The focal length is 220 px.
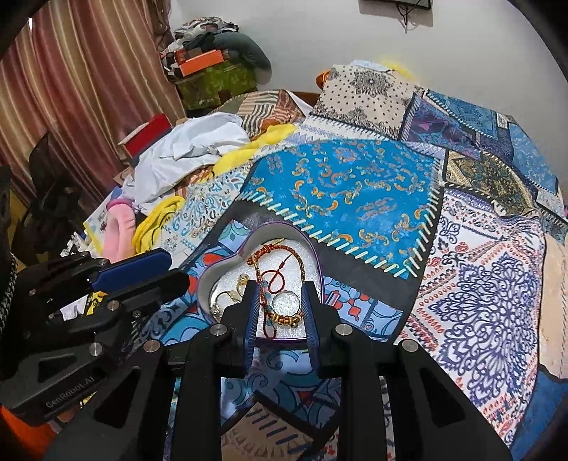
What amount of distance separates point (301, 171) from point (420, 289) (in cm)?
18.1

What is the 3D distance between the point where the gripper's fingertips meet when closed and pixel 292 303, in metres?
0.03

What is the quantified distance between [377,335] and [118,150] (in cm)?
179.2

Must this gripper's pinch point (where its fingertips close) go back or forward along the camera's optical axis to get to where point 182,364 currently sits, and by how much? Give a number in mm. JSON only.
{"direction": "back", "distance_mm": 68}

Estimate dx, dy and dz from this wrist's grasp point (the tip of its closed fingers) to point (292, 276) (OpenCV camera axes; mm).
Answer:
(11, -4, 40)

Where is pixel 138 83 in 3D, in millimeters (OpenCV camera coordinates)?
(-1022, -1126, 1088)

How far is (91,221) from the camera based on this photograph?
0.66 meters

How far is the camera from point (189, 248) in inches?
10.06

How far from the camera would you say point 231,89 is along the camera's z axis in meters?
1.26

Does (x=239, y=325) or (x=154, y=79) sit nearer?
(x=239, y=325)

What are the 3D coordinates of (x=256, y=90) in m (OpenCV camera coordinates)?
(-0.161, -1.180, 1.511)

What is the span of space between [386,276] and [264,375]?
0.13 metres

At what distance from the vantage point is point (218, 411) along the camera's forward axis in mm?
46

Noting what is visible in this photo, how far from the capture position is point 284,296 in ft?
0.52

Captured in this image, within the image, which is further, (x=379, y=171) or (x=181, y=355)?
(x=379, y=171)

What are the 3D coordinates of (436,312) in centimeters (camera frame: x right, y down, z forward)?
(12.1, 5.9, 12.7)

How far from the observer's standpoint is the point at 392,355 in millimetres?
63

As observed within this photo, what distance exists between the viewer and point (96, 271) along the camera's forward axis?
0.11m

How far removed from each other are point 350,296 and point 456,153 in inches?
13.39

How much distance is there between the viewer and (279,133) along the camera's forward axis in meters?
0.48

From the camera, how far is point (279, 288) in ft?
0.54

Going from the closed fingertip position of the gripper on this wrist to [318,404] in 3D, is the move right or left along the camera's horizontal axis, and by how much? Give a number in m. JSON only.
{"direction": "right", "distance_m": 0.025}

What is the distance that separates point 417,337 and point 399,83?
22.85 inches

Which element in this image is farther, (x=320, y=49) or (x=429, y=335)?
(x=320, y=49)

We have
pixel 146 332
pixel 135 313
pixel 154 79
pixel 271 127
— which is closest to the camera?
pixel 135 313

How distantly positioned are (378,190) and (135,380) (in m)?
0.26

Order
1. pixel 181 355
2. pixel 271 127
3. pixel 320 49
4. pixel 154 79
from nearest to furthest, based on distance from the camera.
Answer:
pixel 181 355 < pixel 271 127 < pixel 320 49 < pixel 154 79
